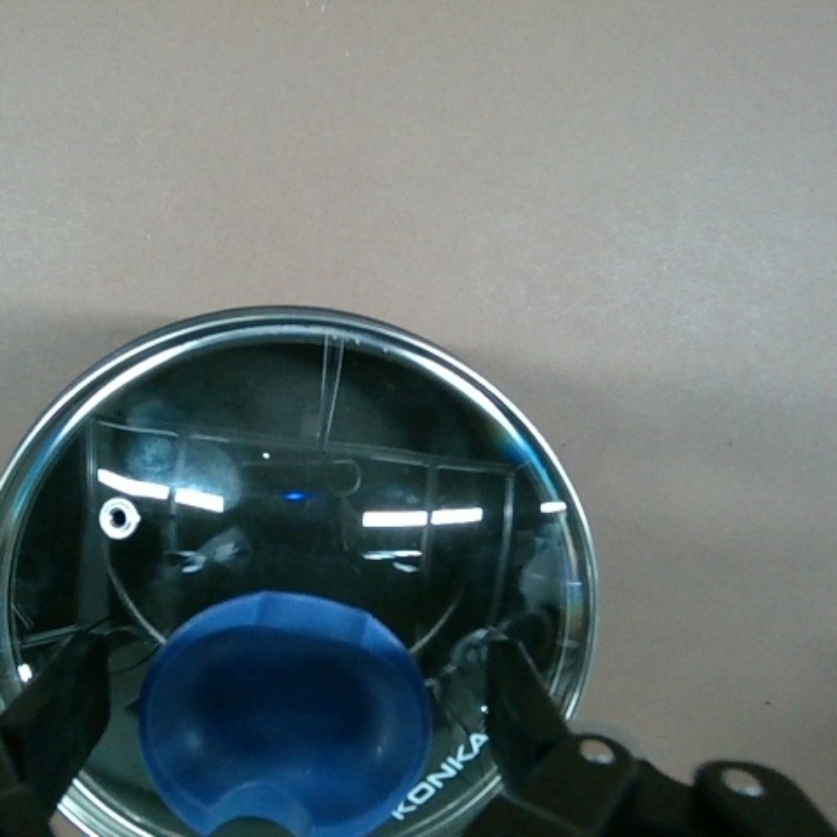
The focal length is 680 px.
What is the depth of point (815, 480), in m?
0.27
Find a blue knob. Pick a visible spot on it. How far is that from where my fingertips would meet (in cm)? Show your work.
Where the fingertips would meet: at (297, 681), depth ~ 16.4 cm
Blue knob: at (279, 707), depth ~ 14.0 cm
Ahead = object depth - fingertip depth = 14.0 - 16.4 = -2.4 cm
Right of the fingertips ~ -0.2 cm
Down from the fingertips ~ -0.4 cm
Straight-line distance = sqrt(ahead**2 + right**2 + down**2) = sqrt((-2.4)**2 + (-0.2)**2 + (-0.4)**2) = 2.4 cm
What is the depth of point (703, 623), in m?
0.28
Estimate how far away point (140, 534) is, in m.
0.20
